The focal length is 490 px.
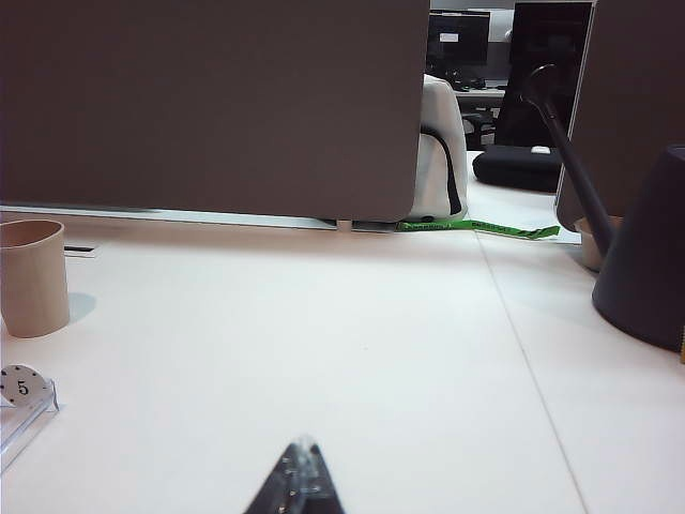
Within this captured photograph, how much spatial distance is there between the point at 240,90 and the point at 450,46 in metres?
3.299

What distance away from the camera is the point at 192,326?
0.471m

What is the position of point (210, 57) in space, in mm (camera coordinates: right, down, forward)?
(-182, -260, 642)

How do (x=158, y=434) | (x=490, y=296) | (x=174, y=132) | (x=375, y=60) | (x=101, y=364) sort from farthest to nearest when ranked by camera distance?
(x=174, y=132), (x=375, y=60), (x=490, y=296), (x=101, y=364), (x=158, y=434)

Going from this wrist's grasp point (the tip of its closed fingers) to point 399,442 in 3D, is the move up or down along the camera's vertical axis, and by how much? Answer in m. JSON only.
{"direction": "down", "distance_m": 0.091}

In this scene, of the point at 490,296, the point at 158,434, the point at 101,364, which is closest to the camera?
the point at 158,434

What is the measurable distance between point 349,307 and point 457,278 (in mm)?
151

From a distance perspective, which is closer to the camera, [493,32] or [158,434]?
[158,434]

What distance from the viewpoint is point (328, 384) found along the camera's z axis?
0.391m

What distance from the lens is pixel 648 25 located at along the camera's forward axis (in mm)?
575

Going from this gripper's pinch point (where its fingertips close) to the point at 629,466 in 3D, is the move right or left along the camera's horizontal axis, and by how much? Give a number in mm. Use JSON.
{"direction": "right", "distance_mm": 193}

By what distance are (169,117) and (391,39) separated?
319mm

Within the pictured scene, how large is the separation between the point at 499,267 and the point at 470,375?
24.3 cm

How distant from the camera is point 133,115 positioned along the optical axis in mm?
683

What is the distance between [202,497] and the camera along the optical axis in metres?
0.292

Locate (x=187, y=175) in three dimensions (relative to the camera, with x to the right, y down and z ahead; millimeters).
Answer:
(-234, -117, 711)

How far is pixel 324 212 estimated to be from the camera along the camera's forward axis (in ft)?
2.344

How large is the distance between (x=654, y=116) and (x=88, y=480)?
694mm

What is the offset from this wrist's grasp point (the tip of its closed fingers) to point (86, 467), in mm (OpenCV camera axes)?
(-157, 97, 214)

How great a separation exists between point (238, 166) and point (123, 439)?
44.5 centimetres

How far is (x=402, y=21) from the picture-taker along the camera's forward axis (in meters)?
0.604

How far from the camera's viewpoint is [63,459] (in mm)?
315

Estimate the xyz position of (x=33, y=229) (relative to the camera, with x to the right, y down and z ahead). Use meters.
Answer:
(-0.301, -0.025, 0.468)

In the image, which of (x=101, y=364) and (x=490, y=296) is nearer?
(x=101, y=364)

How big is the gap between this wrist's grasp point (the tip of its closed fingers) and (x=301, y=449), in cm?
0.6

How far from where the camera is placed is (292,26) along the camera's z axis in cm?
61.8

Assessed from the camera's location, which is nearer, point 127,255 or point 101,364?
point 101,364
